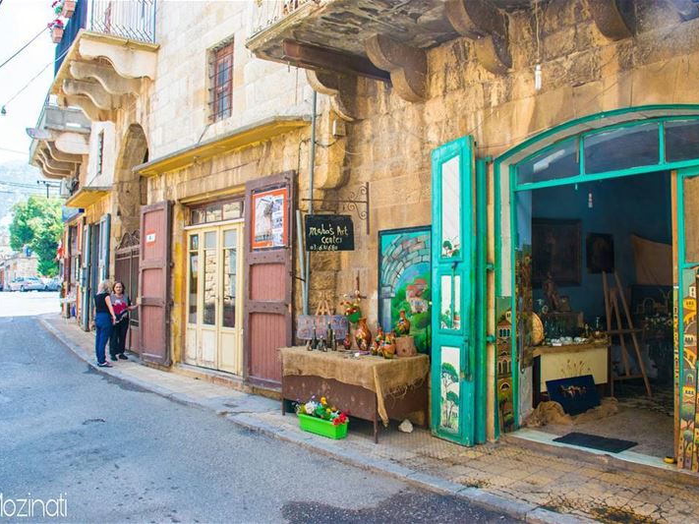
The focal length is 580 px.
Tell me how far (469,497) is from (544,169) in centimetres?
321

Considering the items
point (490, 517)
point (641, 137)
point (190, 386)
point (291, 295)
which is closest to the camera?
point (490, 517)

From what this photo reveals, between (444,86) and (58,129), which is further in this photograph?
(58,129)

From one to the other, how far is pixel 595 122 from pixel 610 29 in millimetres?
753

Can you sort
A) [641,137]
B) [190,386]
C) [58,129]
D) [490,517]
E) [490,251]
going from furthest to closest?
[58,129] → [190,386] → [490,251] → [641,137] → [490,517]

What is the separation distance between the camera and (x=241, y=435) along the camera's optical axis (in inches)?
256

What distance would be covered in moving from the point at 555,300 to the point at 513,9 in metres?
3.62

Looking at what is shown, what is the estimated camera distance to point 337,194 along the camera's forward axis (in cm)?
764

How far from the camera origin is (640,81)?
15.3 ft

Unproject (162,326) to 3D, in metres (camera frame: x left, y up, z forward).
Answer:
(3.42, -1.19, 10.74)

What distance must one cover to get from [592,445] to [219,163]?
6882mm

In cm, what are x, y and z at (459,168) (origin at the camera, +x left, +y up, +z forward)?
(-110, 93, 580)

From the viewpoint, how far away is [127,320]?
1237 cm

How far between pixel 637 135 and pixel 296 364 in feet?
14.0

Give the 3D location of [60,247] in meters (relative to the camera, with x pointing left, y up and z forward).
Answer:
(13.15, 0.67, 26.76)

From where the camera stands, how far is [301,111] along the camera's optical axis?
7.90 m

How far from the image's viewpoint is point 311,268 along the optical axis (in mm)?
7591

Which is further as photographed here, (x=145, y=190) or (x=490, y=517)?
(x=145, y=190)

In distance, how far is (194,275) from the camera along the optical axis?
10625 mm

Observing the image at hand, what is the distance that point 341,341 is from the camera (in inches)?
277

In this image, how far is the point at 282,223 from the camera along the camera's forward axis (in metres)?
7.95

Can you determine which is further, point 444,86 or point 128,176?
point 128,176

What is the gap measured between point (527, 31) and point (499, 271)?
2.34m
